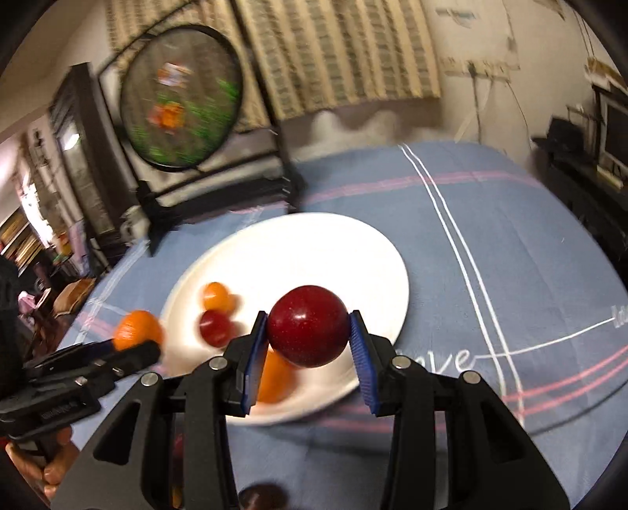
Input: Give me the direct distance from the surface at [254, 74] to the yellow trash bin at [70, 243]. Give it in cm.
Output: There isn't a yellow trash bin in this view.
Input: Give the pixel coordinates of a black stand.
Output: [181, 98]
Input: Let me know whether the dark red plum at [308, 321] is farther from the camera than 5 cm.
Output: yes
Input: Quick one: depth of the surface at [432, 280] in cm?
Output: Roughly 20.8 cm from the viewpoint.
Input: Find the depth of the surface at [154, 177]. Give it in cm.
Output: Looks like 118.5 cm.
